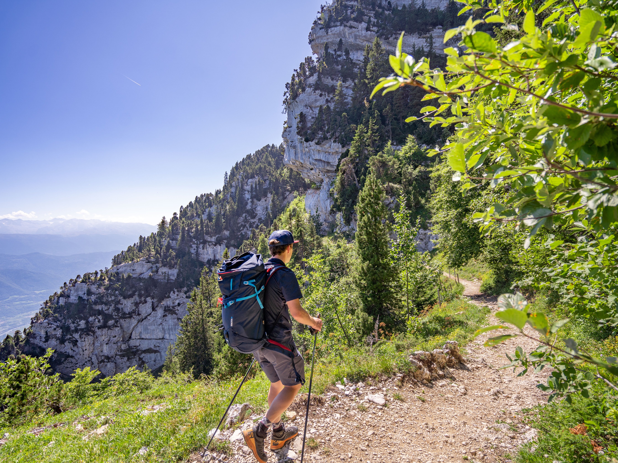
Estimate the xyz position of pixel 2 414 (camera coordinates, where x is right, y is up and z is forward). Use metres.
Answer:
(-10.08, -6.01, 8.92)

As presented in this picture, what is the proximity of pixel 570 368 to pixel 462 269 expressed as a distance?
84.4 feet

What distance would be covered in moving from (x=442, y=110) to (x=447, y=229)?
18.7 meters

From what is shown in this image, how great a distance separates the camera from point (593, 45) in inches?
42.6

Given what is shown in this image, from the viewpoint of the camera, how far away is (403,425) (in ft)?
14.1

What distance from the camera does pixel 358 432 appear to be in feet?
13.3

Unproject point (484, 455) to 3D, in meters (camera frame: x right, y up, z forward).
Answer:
(2.37, -3.02, 3.66)

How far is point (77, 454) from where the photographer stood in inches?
170

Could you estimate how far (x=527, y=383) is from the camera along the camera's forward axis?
5493mm

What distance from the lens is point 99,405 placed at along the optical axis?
24.4ft

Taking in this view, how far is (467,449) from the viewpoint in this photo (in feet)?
12.5

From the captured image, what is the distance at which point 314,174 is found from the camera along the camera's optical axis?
6806 cm

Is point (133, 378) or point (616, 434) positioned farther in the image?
point (133, 378)

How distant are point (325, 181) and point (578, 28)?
64711mm

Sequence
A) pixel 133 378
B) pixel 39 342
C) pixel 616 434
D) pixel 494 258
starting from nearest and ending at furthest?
pixel 616 434 < pixel 494 258 < pixel 133 378 < pixel 39 342

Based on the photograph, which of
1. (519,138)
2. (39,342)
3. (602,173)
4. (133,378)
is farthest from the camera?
(39,342)

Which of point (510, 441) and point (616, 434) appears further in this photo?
point (510, 441)

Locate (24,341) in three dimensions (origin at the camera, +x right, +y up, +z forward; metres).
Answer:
(-74.00, -28.74, 70.66)

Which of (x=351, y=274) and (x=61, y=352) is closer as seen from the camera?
(x=351, y=274)

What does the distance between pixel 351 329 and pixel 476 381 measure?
6.42 m

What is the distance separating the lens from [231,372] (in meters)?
20.4

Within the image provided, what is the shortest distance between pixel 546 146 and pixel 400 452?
171 inches

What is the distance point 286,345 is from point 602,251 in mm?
2922
